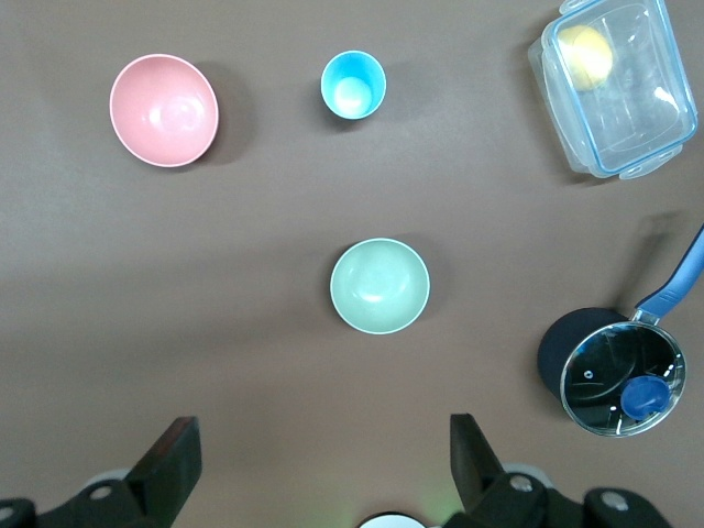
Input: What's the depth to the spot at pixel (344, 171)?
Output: 59.6 centimeters
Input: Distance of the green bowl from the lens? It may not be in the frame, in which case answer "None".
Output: 62.9 centimeters
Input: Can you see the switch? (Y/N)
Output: N
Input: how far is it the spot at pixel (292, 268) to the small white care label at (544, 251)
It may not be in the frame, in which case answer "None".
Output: None
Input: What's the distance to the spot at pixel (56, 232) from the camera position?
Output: 60.9 centimeters
